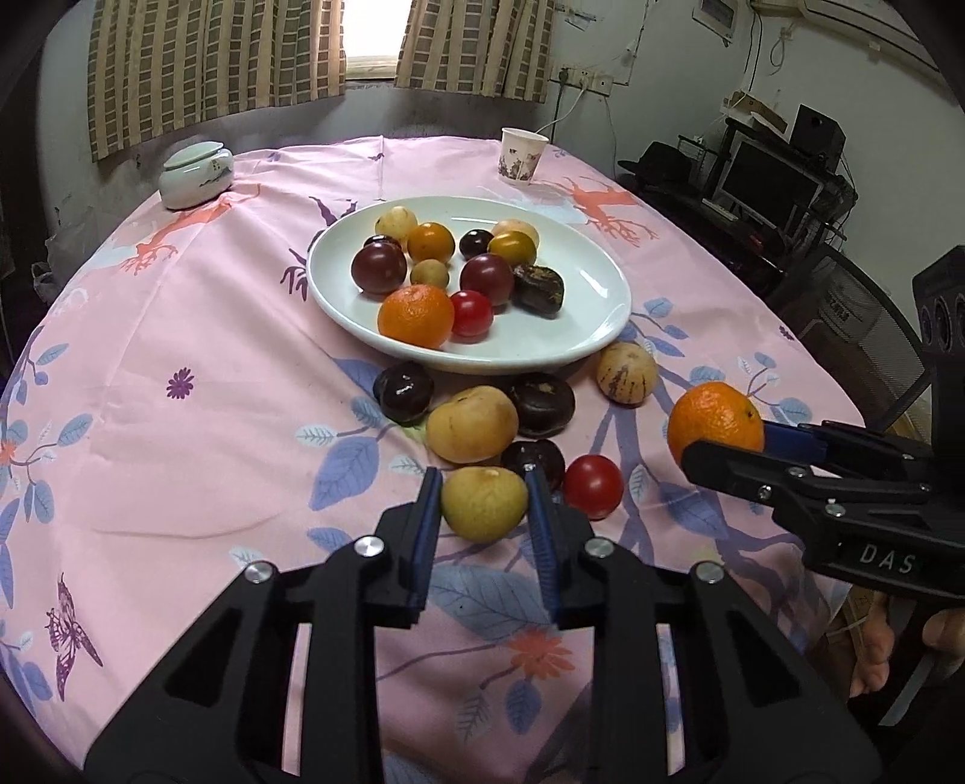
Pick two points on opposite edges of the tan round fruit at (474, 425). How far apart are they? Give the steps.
Real size: about 4.5 cm
Endpoints: (429, 448), (513, 406)
Size in the image = sqrt((513 - 429)^2 + (448 - 406)^2) = 94 px
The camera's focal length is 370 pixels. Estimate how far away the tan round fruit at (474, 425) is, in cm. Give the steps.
Depth = focal length * real size / size in the image = 370 * 4.5 / 94 = 17.7 cm
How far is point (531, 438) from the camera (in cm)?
20.8
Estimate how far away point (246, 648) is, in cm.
4.3
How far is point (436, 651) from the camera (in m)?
0.123
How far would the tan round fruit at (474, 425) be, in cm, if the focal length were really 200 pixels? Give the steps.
Depth = focal length * real size / size in the image = 200 * 4.5 / 94 = 9.6 cm
